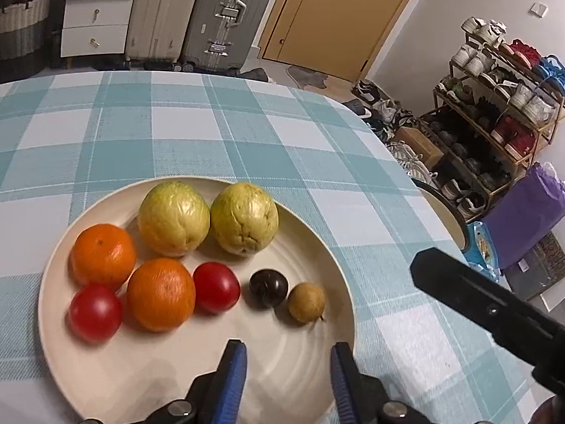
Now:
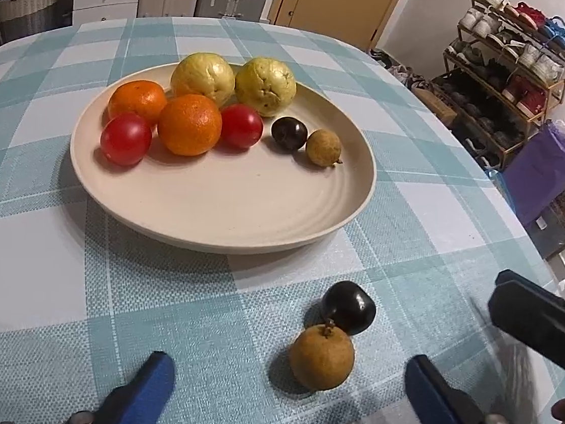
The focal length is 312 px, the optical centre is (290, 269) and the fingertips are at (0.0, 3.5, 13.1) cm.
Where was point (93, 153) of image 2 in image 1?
[63, 319]
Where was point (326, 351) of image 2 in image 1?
out of view
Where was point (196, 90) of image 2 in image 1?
[166, 242]
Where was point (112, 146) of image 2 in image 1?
[81, 324]
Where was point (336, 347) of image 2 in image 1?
out of view
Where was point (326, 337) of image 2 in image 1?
out of view
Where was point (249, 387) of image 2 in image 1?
out of view
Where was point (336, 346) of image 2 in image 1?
out of view
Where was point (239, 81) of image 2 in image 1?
[214, 220]
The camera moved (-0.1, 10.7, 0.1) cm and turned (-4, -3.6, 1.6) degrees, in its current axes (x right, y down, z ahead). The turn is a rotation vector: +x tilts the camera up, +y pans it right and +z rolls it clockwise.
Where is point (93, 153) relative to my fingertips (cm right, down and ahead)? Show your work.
In image 1: (63, 319)
Lens distortion: too large to triangulate
Depth by eye ≈ 17.2 cm
Right of the camera ≈ -13.6 cm
Down from the camera ≈ -8.0 cm
From the fingertips = (right, down, depth) − fingertips = (-13.6, -8.0, 17.2) − (0.0, 3.5, 13.1) = (-13.6, -11.5, 4.1) cm
Between the fingers? no
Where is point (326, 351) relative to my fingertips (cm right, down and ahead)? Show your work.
In image 1: out of view, so can't triangulate
Depth by eye ≈ 13.4 cm
Right of the camera = (x − centre x) × depth / focal length = (326 − 290) × 13.4 / 312 = 1.5 cm
Down from the camera = (y − centre y) × depth / focal length = (351 − 269) × 13.4 / 312 = 3.5 cm
From the fingertips = (right, down, depth) − fingertips = (1.5, 3.5, 13.4) − (0.0, 3.5, 13.1) = (1.5, 0.0, 0.3) cm
Between the fingers? yes
